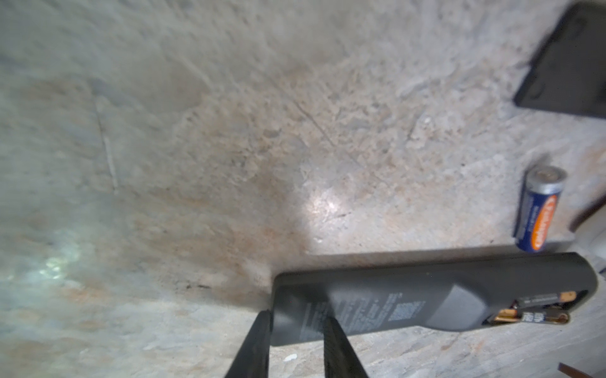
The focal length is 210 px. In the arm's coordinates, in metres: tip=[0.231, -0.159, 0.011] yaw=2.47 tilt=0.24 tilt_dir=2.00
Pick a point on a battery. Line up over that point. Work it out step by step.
Battery: pixel (539, 215)
Spot straight below the gripper: (290, 323)
Error right in the image ≈ 0.104 m
Error up in the image ≈ 0.042 m
Image right, in the arm's axes = (cos(yaw), sin(yaw)) = (cos(2.47), sin(2.47)) = (-0.783, 0.622)
Image up, in the arm's axes = (-sin(yaw), cos(yaw)) = (-0.622, -0.783)
Move = error right × image right + error up × image up = 0.104 × (-0.783, 0.622) + 0.042 × (-0.622, -0.783) = (-0.108, 0.032) m
New position = tip + move = (0.231, -0.159) + (-0.108, 0.032) = (0.123, -0.127) m
Distance to move = √((-0.108)² + 0.032²) = 0.113 m
Already lined up (within 0.02 m)? 0.113 ≥ 0.02, so no
